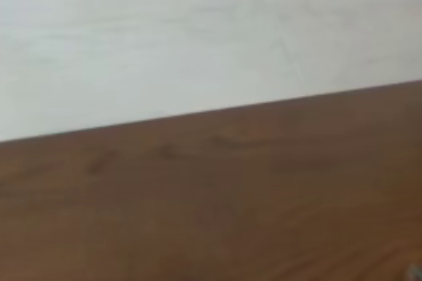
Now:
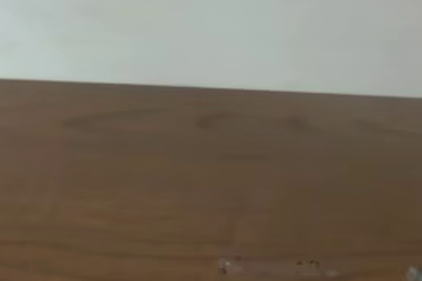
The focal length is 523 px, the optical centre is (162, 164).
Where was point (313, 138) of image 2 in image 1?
[181, 166]
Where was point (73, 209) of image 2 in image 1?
[11, 279]
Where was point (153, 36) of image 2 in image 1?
[35, 98]
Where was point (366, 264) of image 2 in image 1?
[229, 272]
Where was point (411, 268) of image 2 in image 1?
[259, 268]
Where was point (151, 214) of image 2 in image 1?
[72, 268]
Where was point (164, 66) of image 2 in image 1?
[50, 119]
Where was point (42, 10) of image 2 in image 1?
out of view
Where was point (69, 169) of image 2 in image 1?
out of view
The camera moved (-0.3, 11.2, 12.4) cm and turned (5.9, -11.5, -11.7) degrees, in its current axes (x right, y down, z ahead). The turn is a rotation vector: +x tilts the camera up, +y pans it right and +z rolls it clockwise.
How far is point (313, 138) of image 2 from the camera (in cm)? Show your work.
In image 1: (181, 166)
Lens distortion: small
Without the rotation = (181, 166) rotated by (-5.9, 11.5, 11.7) degrees = (282, 236)
Parallax in y = 236 − 138 = 98 px
Pixels from centre = 236 − 164 = 72 px
Depth = (focal length × move down − pixels from centre × move ahead) / parallax = (523 × 11.2 − 72 × 12.4) / 98 = (5857.6 − 892.8) / 98 = 4964.8 / 98 = 50.7 cm
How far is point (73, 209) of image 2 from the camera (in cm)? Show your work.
In image 1: (11, 279)
Lens distortion: small
Without the rotation = (11, 279) rotated by (-5.9, 11.5, 11.7) degrees = (92, 308)
Parallax in y = 308 − 209 = 99 px
Pixels from centre = 308 − 164 = 144 px
Depth = (focal length × move down − pixels from centre × move ahead) / parallax = (523 × 11.2 − 144 × 12.4) / 99 = (5857.6 − 1785.6) / 99 = 4072 / 99 = 41.1 cm
